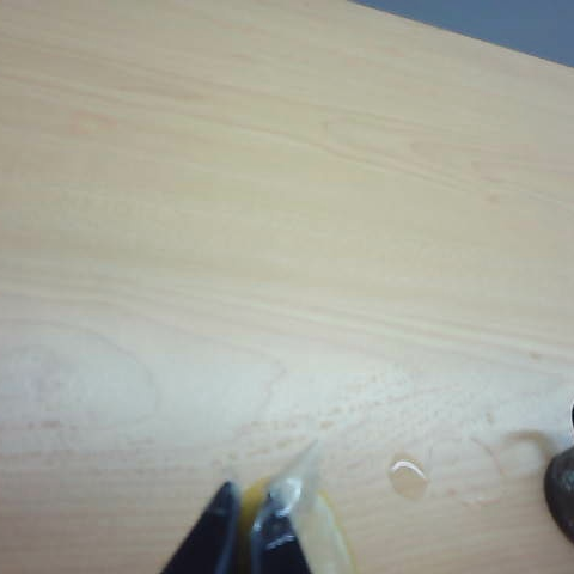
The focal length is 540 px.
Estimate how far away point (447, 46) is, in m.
0.496
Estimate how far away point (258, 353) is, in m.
0.245
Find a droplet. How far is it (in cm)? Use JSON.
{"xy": [407, 477], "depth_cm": 23.3}
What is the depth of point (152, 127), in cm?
31.0
